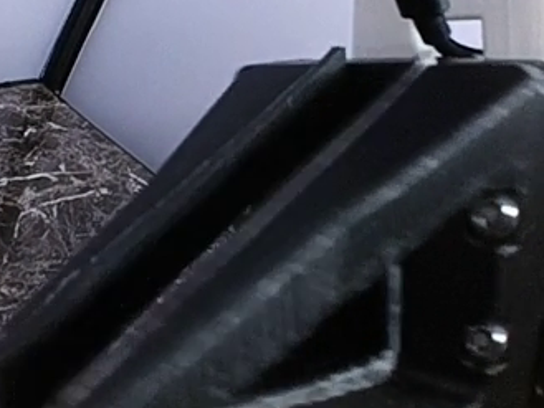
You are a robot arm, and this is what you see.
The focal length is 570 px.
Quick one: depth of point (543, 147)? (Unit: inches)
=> 3 inches
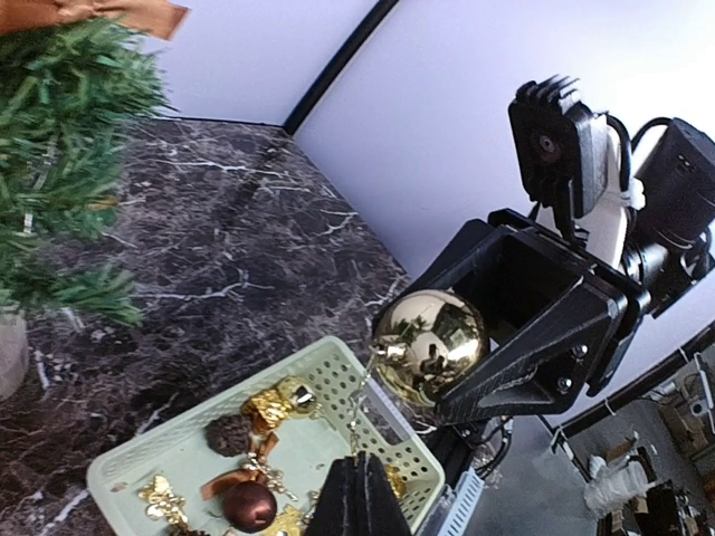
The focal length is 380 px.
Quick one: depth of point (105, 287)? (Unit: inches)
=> 6 inches
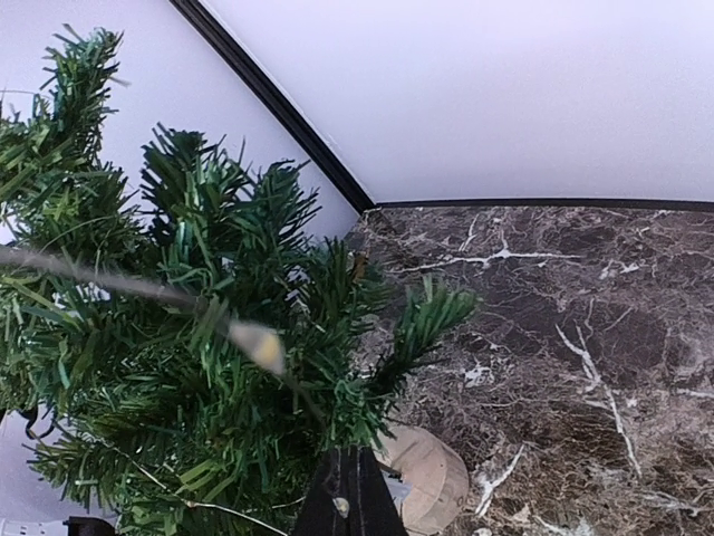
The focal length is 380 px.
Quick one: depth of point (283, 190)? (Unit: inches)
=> 6 inches
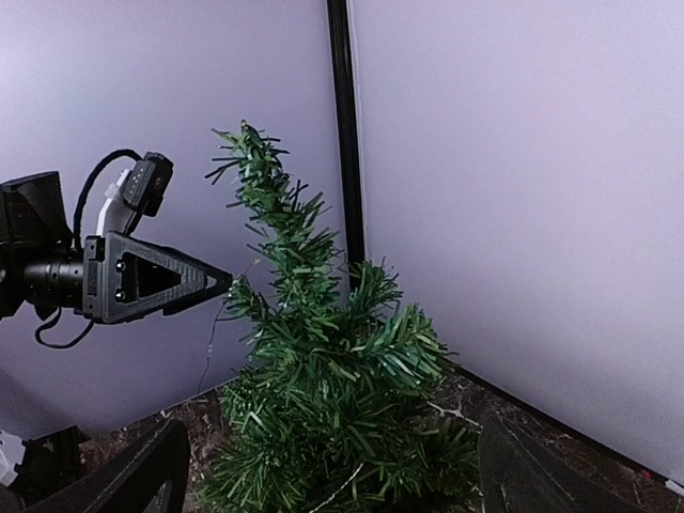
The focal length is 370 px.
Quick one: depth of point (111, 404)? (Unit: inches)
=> 24 inches
